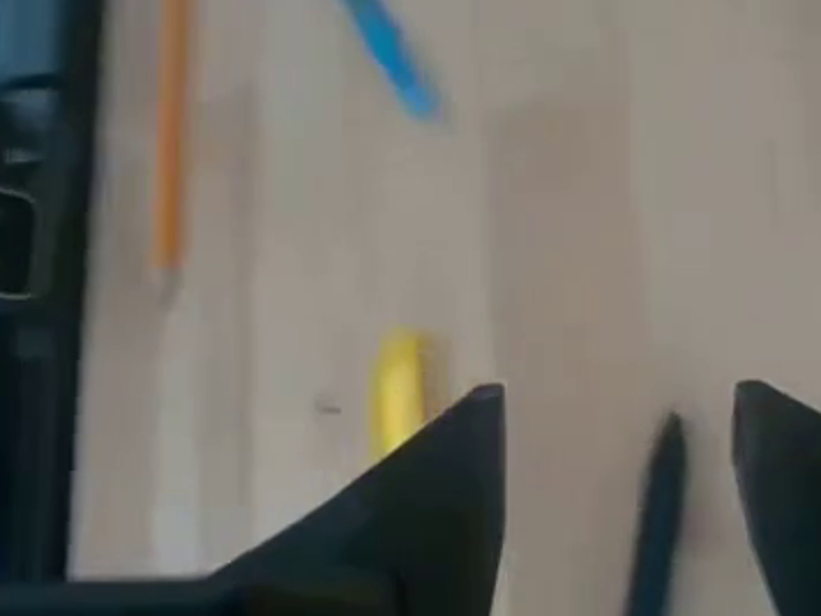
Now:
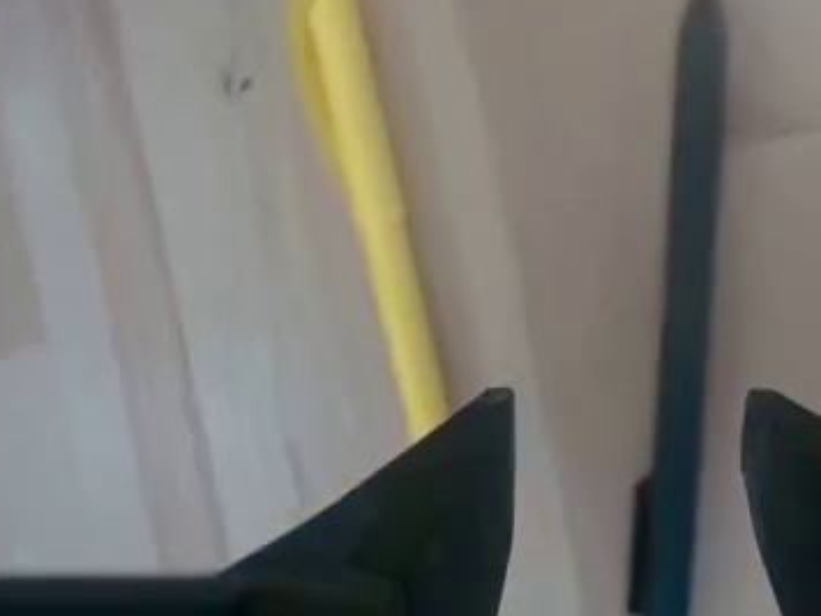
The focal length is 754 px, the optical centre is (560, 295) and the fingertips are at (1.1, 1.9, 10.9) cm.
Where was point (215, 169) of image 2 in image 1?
[298, 468]
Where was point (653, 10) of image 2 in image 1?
[637, 415]
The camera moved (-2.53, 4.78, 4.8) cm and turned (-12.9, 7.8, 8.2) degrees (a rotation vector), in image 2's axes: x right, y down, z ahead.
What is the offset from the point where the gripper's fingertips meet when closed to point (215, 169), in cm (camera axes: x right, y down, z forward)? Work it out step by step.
Match in image 1: (298, 468)
Lens distortion: small
Corrected for the turn = (298, 468) rotated by (12.9, -7.8, -8.2) degrees = (204, 344)
Disparity in y = 344 - 169 = 175 px
Pixels from centre = 344 - 295 = 49 px
Depth = (focal length · move down - pixels from centre · move ahead) / disparity = (754 · 4.78 - 49 · 4.8) / 175 = (3604.12 - 235.2) / 175 = 3368.92 / 175 = 19.3 cm
Right of the camera = (x - centre x) · depth / focal length = (215 - 560) · 19.3 / 754 = -8.8 cm
Down from the camera = (y - centre y) · depth / focal length = (169 - 295) · 19.3 / 754 = -3.2 cm
Offset = (right, down, depth) - fingertips = (-8.8, -3.2, 19.3) - (1.1, 1.9, 10.9) = (-9.9, -5.1, 8.4) cm
Would closing now pinch that exact spot? no
